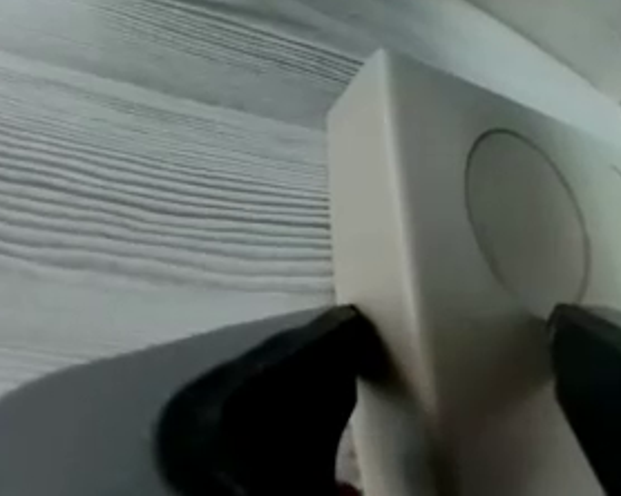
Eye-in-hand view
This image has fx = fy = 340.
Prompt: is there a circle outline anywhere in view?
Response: yes, on the pale block-like object

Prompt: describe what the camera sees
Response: Dark gripper fingertips are at a pale, box-shaped object with a circle outlined on its face, with a grey wood-grain surface behind it.

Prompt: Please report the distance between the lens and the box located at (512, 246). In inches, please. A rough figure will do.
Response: about 4 inches

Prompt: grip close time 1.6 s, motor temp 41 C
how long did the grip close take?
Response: The grip close took 1.6 s.

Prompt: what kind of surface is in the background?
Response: pale grey, wood-grain surface

